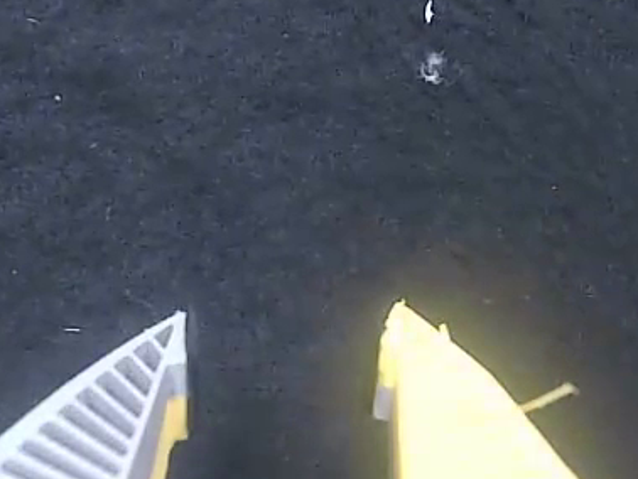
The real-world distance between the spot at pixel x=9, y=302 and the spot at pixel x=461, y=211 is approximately 11 centimeters.
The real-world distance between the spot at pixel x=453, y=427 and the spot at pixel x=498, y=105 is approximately 13 centimeters.
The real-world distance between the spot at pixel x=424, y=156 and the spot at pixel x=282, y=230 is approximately 4 centimeters.
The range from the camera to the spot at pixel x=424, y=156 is 20 centimeters.
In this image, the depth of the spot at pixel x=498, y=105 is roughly 21 centimeters.
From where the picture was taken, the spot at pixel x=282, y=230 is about 18 centimeters away.
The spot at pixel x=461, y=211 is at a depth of 20 centimeters.
